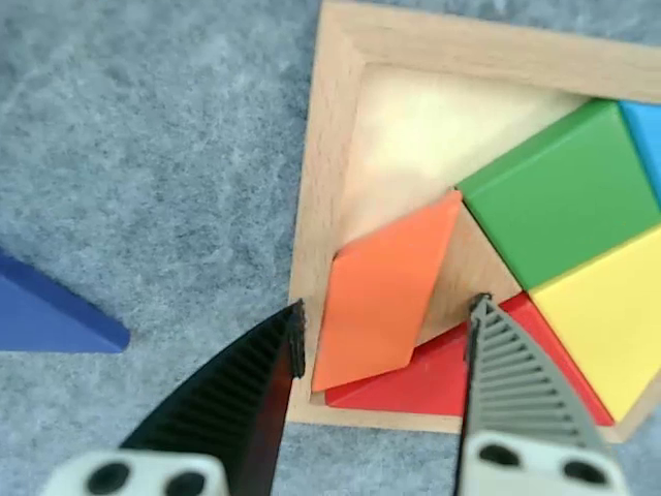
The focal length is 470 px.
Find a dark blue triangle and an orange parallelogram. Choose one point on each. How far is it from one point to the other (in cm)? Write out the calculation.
Dark blue triangle: at (46, 315), depth: about 12.2 cm
Orange parallelogram: at (387, 290), depth: about 12.1 cm
Offset in the image plane: about 8.9 cm
Depth offset = 12.2 - 12.1 = 0.1 cm
Total distance = sqrt(offset in the image plane^2 + depth offset^2) = sqrt(8.9^2 + 0.1^2) = 8.9 cm
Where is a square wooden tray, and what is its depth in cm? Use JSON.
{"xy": [321, 186], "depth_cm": 10.5}
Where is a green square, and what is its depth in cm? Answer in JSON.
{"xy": [563, 190], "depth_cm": 10.5}
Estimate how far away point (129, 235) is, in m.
0.12
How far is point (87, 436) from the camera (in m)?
0.17
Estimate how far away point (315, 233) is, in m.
0.11
